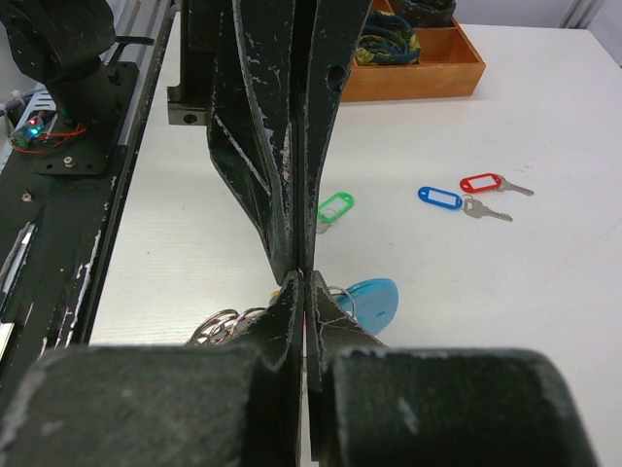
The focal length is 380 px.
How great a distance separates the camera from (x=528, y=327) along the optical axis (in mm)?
339

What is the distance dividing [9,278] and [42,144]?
16.0cm

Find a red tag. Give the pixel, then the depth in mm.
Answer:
[481, 181], 430 mm

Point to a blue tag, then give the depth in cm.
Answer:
(439, 197), 41.2 cm

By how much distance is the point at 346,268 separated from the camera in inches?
14.14

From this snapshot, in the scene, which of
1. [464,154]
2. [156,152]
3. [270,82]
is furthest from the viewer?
[464,154]

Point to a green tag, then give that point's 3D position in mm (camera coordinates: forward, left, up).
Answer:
(332, 206), at (396, -23, 29)

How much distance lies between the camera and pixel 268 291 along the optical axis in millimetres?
340

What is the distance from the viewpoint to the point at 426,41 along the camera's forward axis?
0.541m

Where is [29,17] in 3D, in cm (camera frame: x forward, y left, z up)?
(31.0, 23.1, 17.9)

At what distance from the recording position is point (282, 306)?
0.103 metres

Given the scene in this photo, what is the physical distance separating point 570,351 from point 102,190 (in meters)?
0.468

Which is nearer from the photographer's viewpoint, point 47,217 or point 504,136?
point 47,217

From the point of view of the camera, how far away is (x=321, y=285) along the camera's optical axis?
12.5 centimetres

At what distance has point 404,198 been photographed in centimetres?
41.1

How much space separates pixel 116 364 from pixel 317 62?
0.405 feet

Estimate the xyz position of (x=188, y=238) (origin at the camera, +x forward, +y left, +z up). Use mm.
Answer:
(364, 118, -4)

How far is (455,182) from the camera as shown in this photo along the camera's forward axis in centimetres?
43.1

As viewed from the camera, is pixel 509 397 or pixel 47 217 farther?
pixel 47 217

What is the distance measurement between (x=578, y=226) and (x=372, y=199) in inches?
8.94
